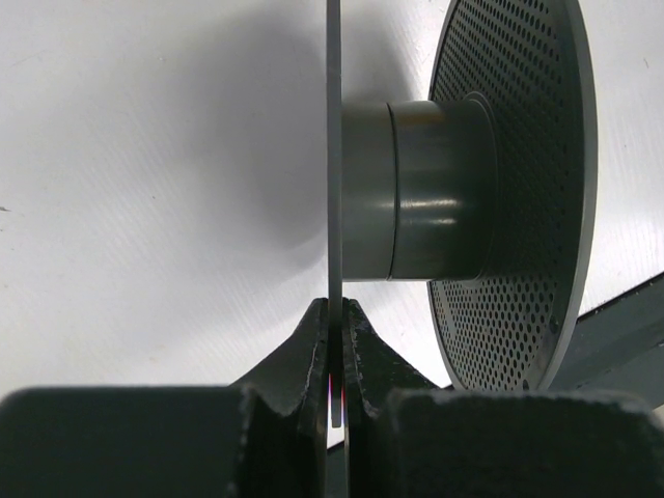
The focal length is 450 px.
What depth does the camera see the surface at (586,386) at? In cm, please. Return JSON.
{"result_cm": 39.7}
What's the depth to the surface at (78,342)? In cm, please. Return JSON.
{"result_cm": 31.8}
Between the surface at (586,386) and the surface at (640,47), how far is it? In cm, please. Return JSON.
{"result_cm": 28.2}
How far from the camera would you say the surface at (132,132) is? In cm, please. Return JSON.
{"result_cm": 28.6}
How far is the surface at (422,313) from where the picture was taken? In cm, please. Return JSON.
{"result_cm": 35.1}
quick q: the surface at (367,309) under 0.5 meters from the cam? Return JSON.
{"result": true}
